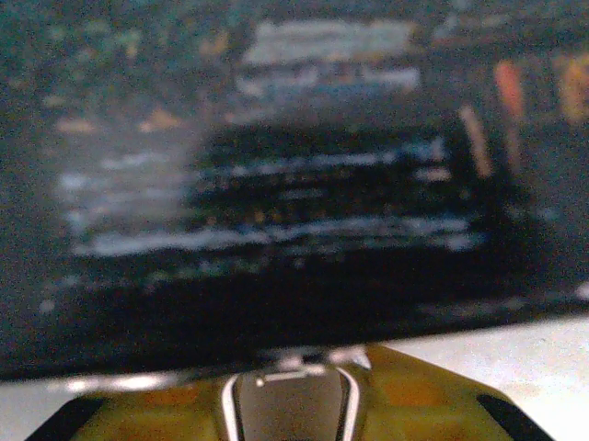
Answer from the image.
(1) Give me the range from the camera to the spot at (303, 420). [cm] Digits only.
Solution: 9.9
(2) Is the spot at (132, 401) or the spot at (438, 353) the nearer one?
Solution: spot at (132, 401)
(3) How far are the spot at (279, 397) and the padlock at (290, 404) from each other, in cm? Digits only.
Solution: 0.4
(4) What's the range from the camera to the padlock at (290, 404), in cm? Digits only.
Solution: 10.0
(5) Not the pixel distance, the real one: how far is the spot at (505, 329) from the spot at (303, 420), in cm? Digits only.
Solution: 6.4
(6) Calculate the distance from the spot at (541, 412) to the spot at (438, 353). [cm] Digits only.
Solution: 3.2
